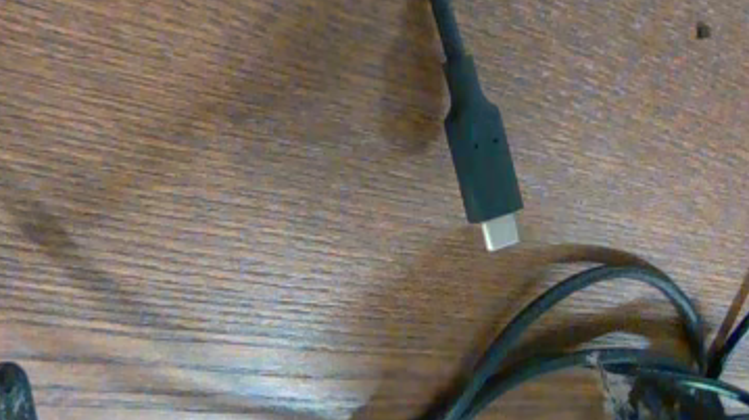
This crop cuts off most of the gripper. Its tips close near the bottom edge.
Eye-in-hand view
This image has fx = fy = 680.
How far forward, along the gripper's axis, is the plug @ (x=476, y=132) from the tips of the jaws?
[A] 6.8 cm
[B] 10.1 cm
[A] 6.8 cm
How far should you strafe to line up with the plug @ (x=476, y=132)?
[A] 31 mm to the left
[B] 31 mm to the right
[B] 31 mm to the right
